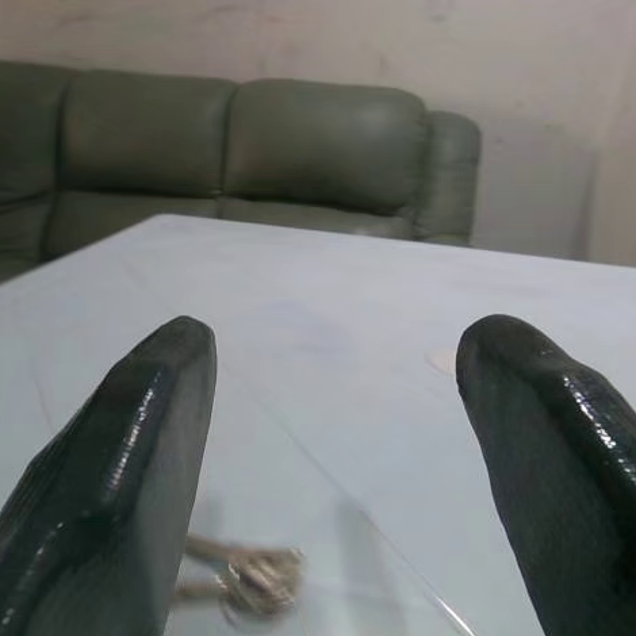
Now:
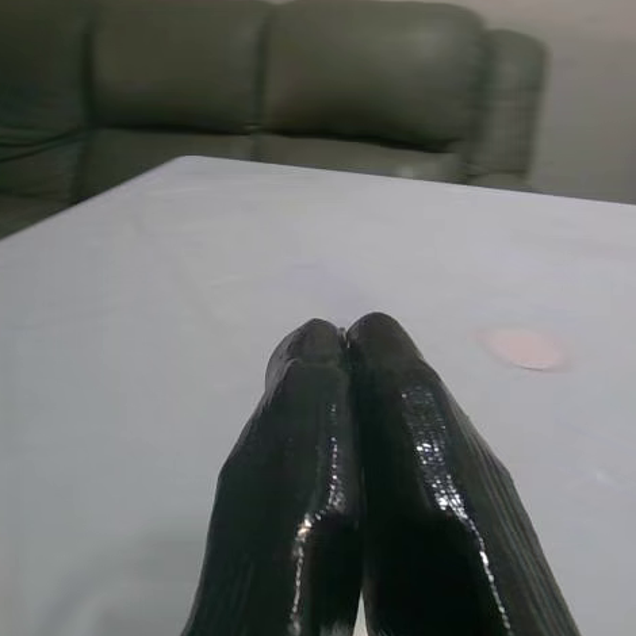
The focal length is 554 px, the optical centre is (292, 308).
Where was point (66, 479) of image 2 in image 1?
hidden
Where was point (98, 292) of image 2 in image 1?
[106, 321]
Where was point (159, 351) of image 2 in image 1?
hidden
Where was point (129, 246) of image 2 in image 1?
[125, 287]
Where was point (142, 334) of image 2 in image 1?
hidden
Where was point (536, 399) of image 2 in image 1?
hidden
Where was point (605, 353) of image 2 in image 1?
hidden
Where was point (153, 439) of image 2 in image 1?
hidden
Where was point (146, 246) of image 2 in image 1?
[141, 287]
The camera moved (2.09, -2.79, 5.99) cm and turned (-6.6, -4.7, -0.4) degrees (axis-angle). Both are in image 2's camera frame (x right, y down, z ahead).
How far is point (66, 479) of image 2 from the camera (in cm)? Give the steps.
Match in image 1: hidden, so can't triangulate
Estimated depth ~ 20.1 cm
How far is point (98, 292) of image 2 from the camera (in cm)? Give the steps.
Match in image 1: (106, 321)
Lens distortion: small
With the camera's turn undone = (106, 321) rotated by (6.6, 4.7, 0.4) degrees = (155, 256)
Shift in x = 155 - 98 = 57 px
Pixels from centre = 155 - 292 = -137 px
Depth = (focal length * move right - pixels from centre * move ahead) / shift = (554 * 2.09 - (-137) * 5.99) / 57 = (1157.86 - (-820.63)) / 57 = 1978.49 / 57 = 34.7 cm
